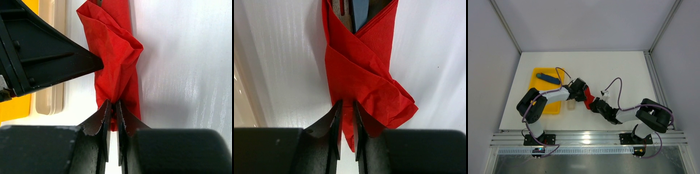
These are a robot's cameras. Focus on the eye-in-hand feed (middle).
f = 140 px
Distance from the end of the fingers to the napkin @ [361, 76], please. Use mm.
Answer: Roughly 37 mm
